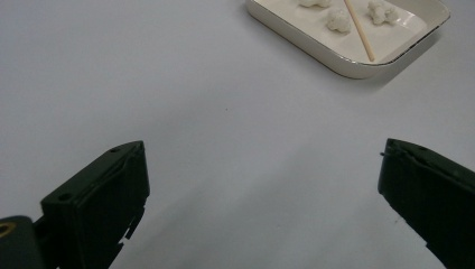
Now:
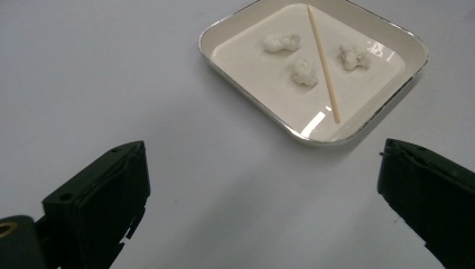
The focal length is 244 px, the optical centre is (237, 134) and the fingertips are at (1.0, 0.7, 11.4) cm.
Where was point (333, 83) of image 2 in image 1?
[365, 32]
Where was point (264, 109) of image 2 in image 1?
[309, 38]
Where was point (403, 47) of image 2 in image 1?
[424, 9]
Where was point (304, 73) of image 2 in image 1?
[340, 17]
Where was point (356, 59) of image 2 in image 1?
[385, 15]
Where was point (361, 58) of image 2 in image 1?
[389, 13]
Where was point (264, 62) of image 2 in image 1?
[300, 13]
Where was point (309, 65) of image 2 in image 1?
[345, 12]
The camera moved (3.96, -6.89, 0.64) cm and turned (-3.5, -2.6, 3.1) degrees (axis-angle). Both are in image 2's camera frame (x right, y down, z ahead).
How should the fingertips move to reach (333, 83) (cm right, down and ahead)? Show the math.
Same point in image 1: (365, 32)
Lens distortion: small
Without the rotation = (365, 32) rotated by (3.5, 2.6, -3.1) degrees = (377, 4)
Disparity in y = 4 - 83 = -79 px
Pixels from centre = 4 - 134 = -130 px
Depth = (focal length × move down - pixels from centre × move ahead) / disparity = (244 × (-6.89) - (-130) × 0.64) / (-79) = (-1681.16 - (-83.2)) / (-79) = -1597.96 / (-79) = 20.2 cm
Right of the camera = (x - centre x) × depth / focal length = (333 - 237) × 20.2 / 244 = 7.9 cm
Down from the camera = (y - centre y) × depth / focal length = (83 - 134) × 20.2 / 244 = -4.2 cm
From the fingertips = (right, down, depth) - fingertips = (7.9, -4.2, 20.2) - (1.0, 0.7, 11.4) = (6.9, -4.9, 8.8) cm
If I closed now, would that point be between the fingertips? no
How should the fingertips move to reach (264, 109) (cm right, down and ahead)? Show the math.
Same point in image 1: (309, 38)
Lens distortion: small
Without the rotation = (309, 38) rotated by (3.5, 2.6, -3.1) degrees = (317, 15)
Disparity in y = 15 - 109 = -94 px
Pixels from centre = 15 - 134 = -119 px
Depth = (focal length × move down - pixels from centre × move ahead) / disparity = (244 × (-6.89) - (-119) × 0.64) / (-94) = (-1681.16 - (-76.16)) / (-94) = -1605 / (-94) = 17.1 cm
Right of the camera = (x - centre x) × depth / focal length = (264 - 237) × 17.1 / 244 = 1.9 cm
Down from the camera = (y - centre y) × depth / focal length = (109 - 134) × 17.1 / 244 = -1.8 cm
From the fingertips = (right, down, depth) - fingertips = (1.9, -1.8, 17.1) - (1.0, 0.7, 11.4) = (0.9, -2.5, 5.7) cm
If I closed now, would that point be between the fingertips? no
